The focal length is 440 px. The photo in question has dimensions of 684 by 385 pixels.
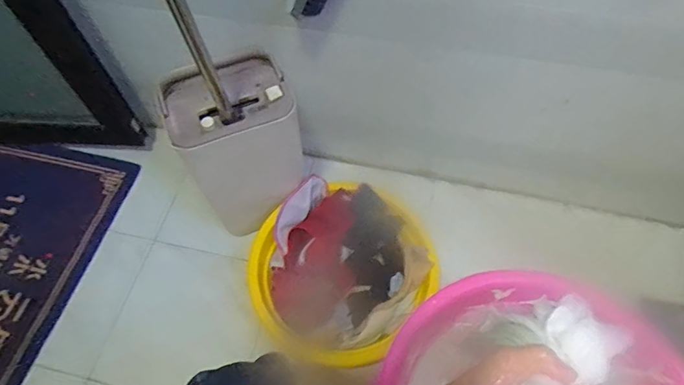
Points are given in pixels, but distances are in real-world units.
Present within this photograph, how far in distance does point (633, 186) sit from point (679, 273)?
0.204 metres

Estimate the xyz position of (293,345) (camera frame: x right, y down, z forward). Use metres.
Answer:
(-0.089, 0.280, 0.809)

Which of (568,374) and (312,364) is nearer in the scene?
(568,374)

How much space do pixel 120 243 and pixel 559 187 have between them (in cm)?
100.4

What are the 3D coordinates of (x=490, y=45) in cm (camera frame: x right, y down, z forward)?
(28.5, -28.1, 84.8)

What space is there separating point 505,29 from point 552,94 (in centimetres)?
19.1

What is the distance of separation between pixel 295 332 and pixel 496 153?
0.594m

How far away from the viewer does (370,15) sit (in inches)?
29.59

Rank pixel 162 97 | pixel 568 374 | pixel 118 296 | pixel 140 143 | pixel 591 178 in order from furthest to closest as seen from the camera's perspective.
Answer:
pixel 140 143
pixel 591 178
pixel 118 296
pixel 162 97
pixel 568 374

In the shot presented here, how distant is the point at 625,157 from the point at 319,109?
0.677 meters

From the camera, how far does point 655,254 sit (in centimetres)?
97.1

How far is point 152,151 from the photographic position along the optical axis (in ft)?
3.745

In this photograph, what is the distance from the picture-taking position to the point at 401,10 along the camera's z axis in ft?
2.499

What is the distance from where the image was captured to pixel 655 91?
865 millimetres

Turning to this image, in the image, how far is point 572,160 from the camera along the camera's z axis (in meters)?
1.004

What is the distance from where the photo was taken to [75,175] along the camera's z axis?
3.474 feet

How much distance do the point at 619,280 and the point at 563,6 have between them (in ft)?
1.891

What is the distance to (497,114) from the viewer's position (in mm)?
960

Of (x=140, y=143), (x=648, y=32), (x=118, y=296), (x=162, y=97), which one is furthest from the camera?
(x=140, y=143)

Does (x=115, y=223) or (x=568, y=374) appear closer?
(x=568, y=374)

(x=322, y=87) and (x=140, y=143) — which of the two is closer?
(x=322, y=87)

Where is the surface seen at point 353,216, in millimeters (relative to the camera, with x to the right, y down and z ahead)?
(24, 48, 900)

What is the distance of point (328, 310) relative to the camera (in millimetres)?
827
